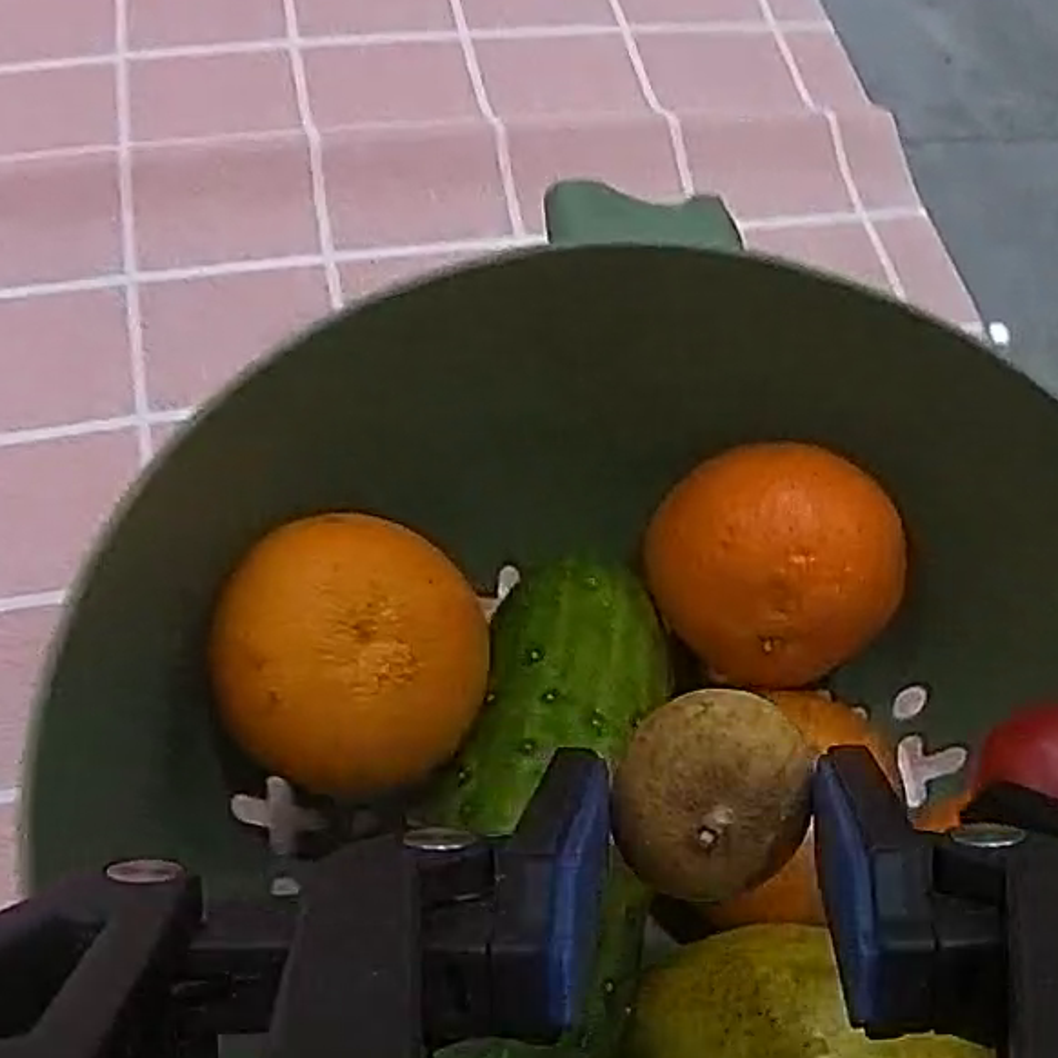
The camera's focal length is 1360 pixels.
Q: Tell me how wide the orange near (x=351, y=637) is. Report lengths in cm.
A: 4.3 centimeters
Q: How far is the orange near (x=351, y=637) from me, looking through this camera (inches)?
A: 7.6 inches
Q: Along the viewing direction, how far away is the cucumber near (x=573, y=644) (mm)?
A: 224 millimeters
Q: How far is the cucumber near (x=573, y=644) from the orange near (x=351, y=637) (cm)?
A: 4.3 centimeters
